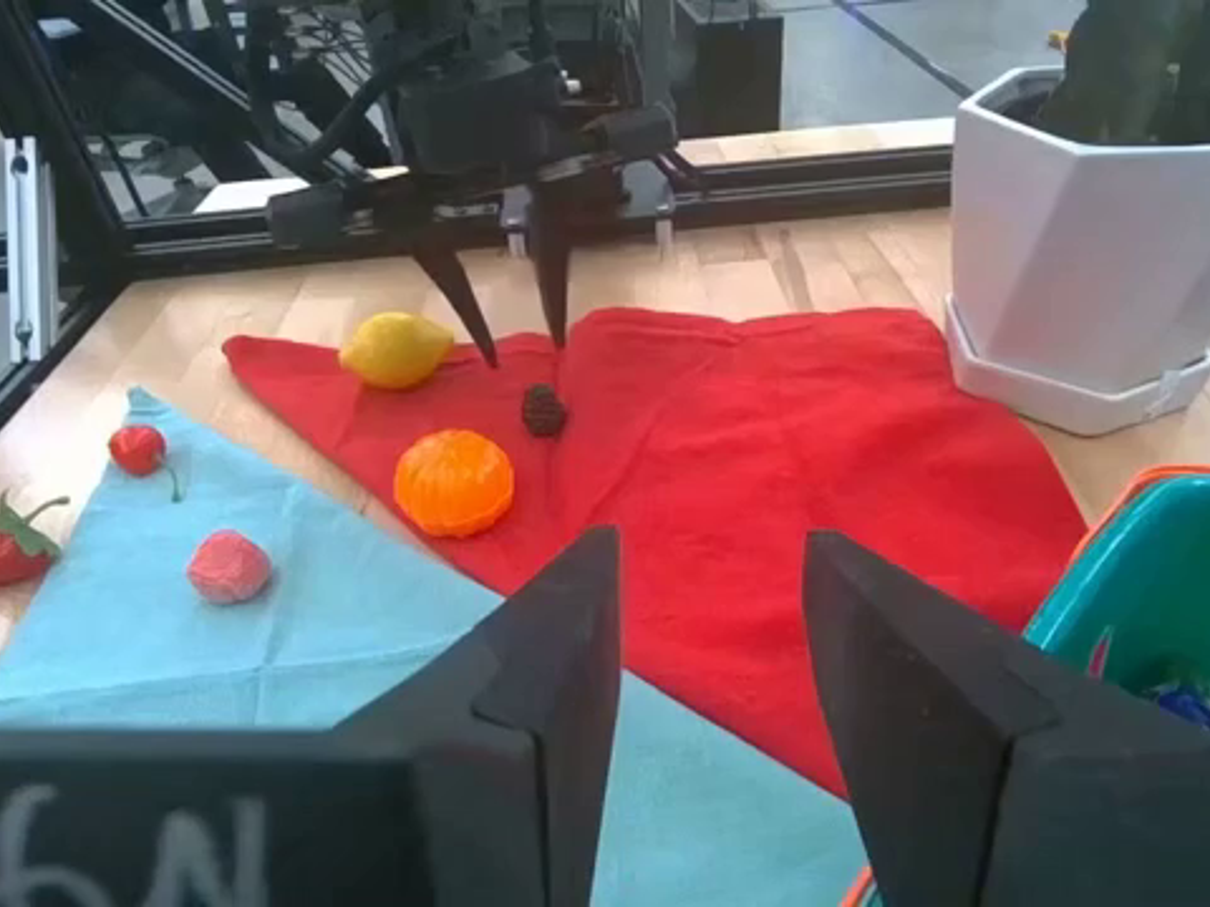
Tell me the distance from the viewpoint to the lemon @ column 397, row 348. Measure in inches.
17.7

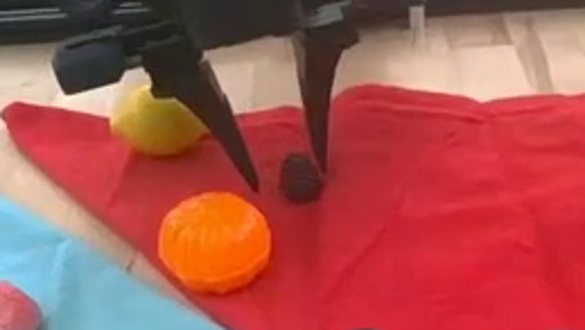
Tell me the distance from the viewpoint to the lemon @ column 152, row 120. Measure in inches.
16.8

